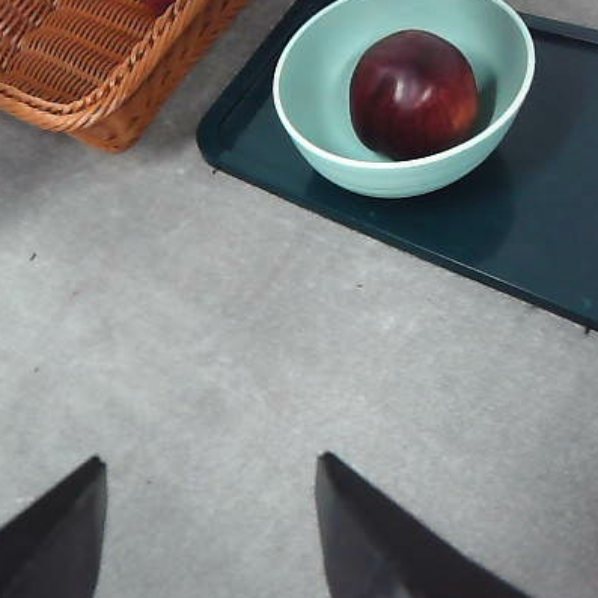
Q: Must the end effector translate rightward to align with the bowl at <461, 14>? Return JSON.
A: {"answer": true}
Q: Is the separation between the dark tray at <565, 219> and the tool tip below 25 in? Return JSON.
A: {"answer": true}
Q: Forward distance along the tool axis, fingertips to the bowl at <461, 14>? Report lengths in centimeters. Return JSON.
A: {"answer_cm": 27}
